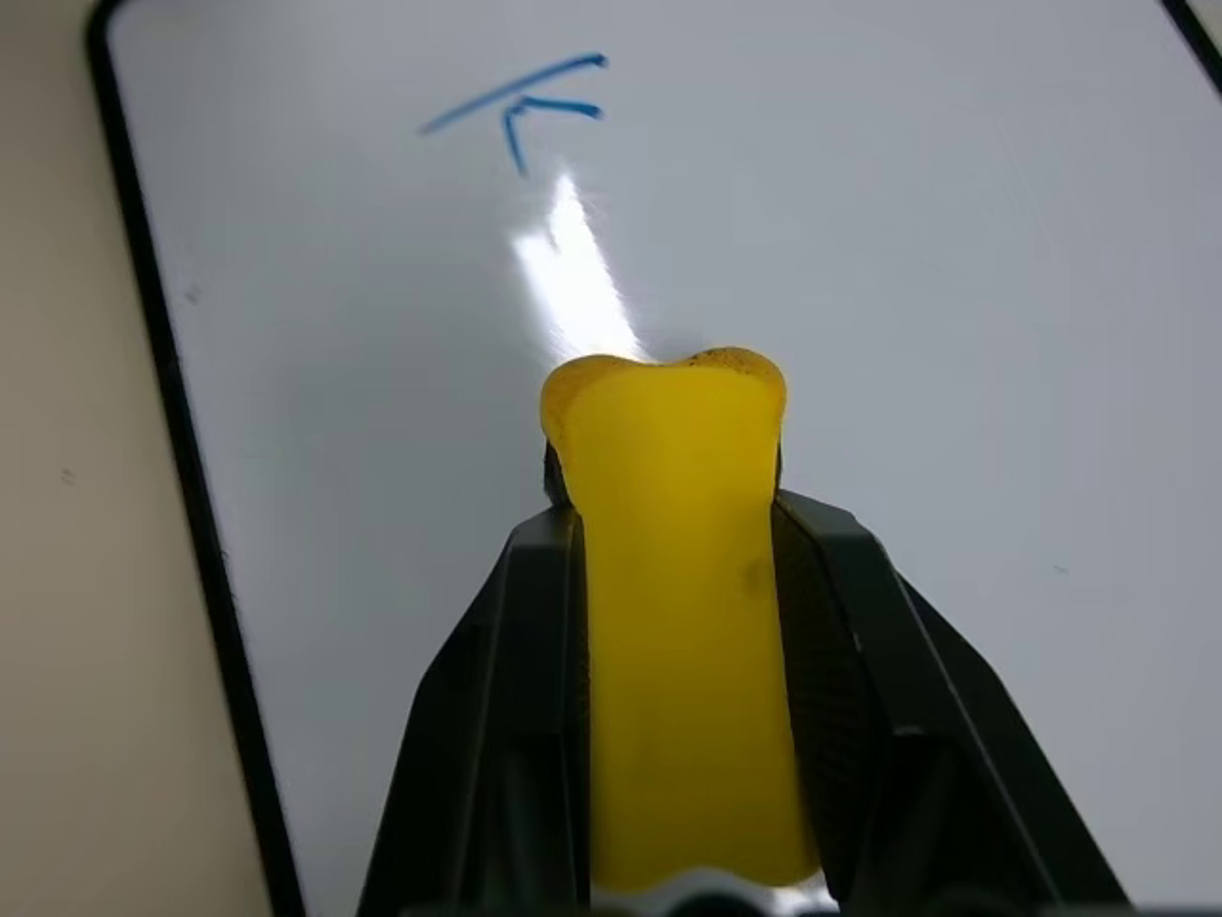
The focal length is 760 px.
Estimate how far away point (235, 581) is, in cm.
14.9
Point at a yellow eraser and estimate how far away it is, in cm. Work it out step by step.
Pixel: (678, 633)
Opposite edges: (661, 366), (698, 869)
Span in the image = √((698 - 661)² + (869 - 366)²) = 504 px
Real span ≈ 5.8 cm
Depth = focal length · real span / span in the image = 760 · 5.8 / 504 = 8.7 cm
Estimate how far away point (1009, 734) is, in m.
0.061
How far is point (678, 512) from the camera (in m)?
0.091
